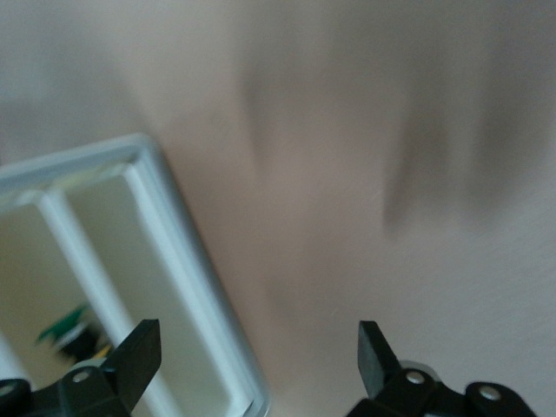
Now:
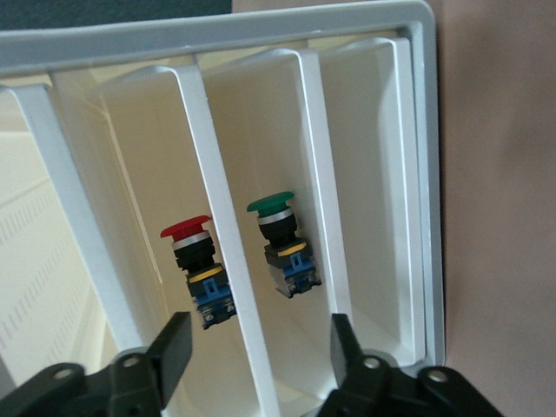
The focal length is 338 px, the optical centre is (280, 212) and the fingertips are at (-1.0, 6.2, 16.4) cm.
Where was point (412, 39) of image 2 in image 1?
[145, 160]
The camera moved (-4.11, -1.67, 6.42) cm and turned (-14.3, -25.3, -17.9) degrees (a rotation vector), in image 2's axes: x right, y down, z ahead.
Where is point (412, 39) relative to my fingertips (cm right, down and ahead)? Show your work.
In image 1: (145, 160)
Lens distortion: small
Corrected for the turn = (145, 160) rotated by (14.3, 25.3, 17.9) degrees = (331, 57)
Parallax in x = 331 - 412 = -81 px
Pixels from centre = 331 - 280 = 51 px
Depth = (focal length · move right - pixels from centre · move ahead) / parallax = (338 · (-4.11) - 51 · 6.42) / (-81) = (-1389.18 - 327.42) / (-81) = -1716.6 / (-81) = 21.2 cm
Right of the camera ≈ 8.3 cm
Down from the camera ≈ -11.0 cm
Offset = (right, down, depth) - fingertips = (8.3, -11.0, 21.2) - (-1.0, 6.2, 16.4) = (9.3, -17.2, 4.8) cm
Between the fingers? no
